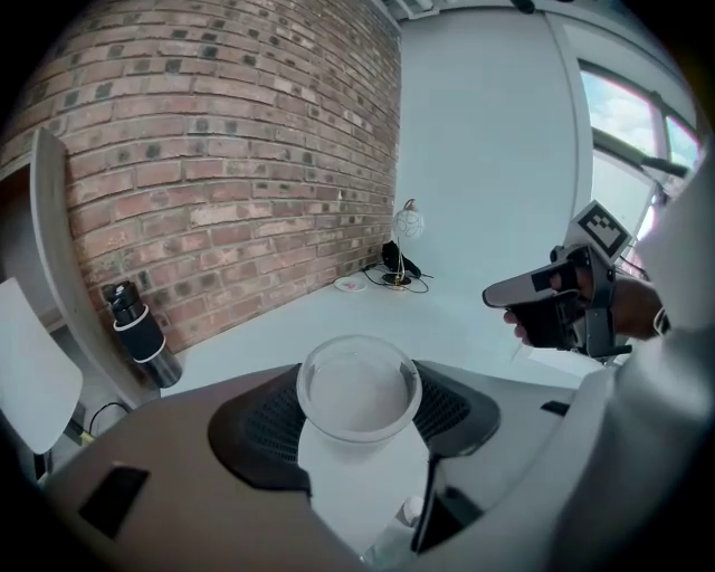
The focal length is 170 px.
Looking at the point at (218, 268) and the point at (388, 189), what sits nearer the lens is the point at (218, 268).
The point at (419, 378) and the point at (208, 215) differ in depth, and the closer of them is the point at (419, 378).
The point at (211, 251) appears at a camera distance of 36.0cm.
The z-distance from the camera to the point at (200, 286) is 35.7cm.
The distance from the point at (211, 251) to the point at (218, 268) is 5.0cm.
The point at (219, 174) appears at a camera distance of 31.0cm.
